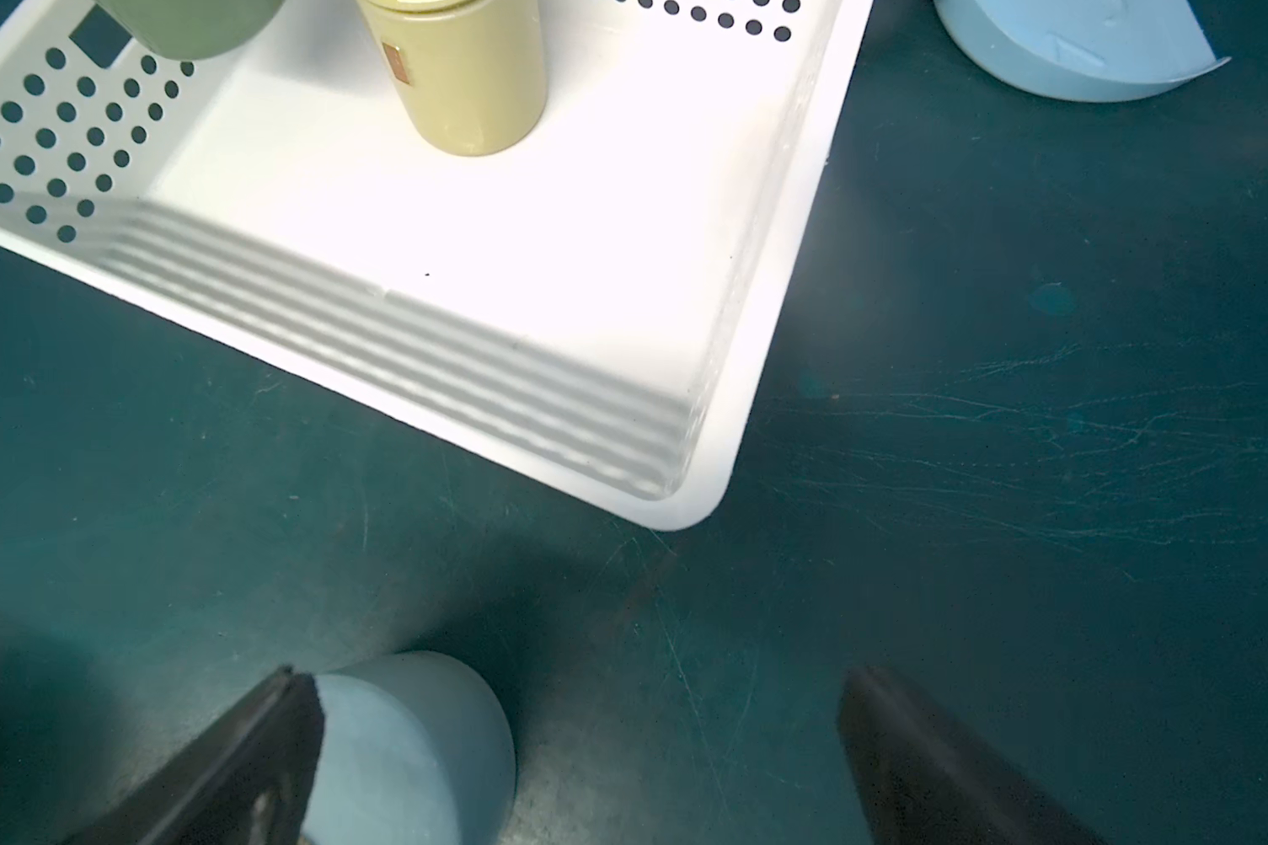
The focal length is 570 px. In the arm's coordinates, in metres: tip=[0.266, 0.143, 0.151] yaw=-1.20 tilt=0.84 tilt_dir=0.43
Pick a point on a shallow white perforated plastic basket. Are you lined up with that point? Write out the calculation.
Shallow white perforated plastic basket: pixel (538, 297)
Where the gripper would land if it went straight down: (593, 670)
Gap right in the picture ≈ -0.027 m
Gap up in the picture ≈ 0.157 m
Picture right, in the arm's axes = (cos(yaw), sin(yaw)) = (cos(-1.20), sin(-1.20)) = (0.362, -0.932)
Picture up, in the arm's axes = (-sin(yaw), cos(yaw)) = (0.932, 0.362)
Move = gap right × picture right + gap up × picture up = -0.027 × (0.362, -0.932) + 0.157 × (0.932, 0.362) = (0.137, 0.082) m
Goal = tip + move = (0.266, 0.143) + (0.137, 0.082) = (0.403, 0.225) m
Length of the move = √(0.137² + 0.082²) = 0.160 m
Lined up (within 0.02 m)? 0.160 ≥ 0.02, so no
